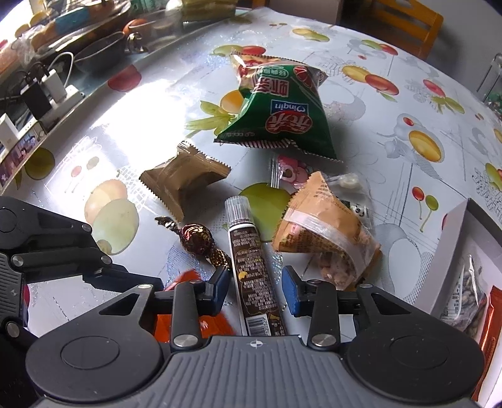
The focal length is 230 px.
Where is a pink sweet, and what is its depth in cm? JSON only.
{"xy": [289, 171], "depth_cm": 19.1}
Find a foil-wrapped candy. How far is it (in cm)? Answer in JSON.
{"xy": [197, 240], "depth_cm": 17.3}
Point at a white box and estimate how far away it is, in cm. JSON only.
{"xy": [452, 247], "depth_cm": 14.0}
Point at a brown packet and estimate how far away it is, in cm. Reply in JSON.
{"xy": [182, 179], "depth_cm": 17.7}
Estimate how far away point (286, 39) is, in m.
0.364
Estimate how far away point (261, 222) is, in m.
0.193
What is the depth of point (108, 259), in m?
0.131
